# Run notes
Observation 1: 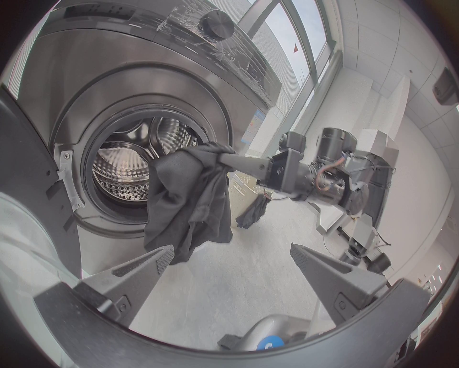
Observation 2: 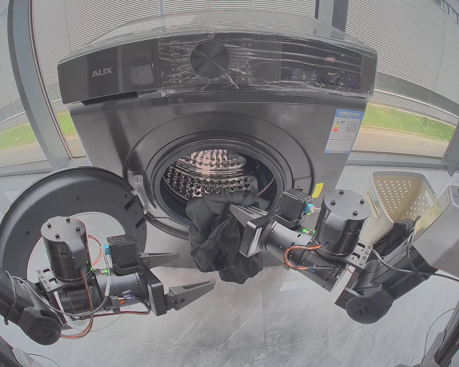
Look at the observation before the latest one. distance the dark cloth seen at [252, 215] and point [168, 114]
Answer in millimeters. 716 millimetres
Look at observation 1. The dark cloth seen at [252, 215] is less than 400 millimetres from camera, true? nope
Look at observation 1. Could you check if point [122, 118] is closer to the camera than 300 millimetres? yep
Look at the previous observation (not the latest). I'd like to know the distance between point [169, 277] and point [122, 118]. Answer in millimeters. 617 millimetres
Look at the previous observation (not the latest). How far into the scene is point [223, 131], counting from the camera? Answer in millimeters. 316 millimetres
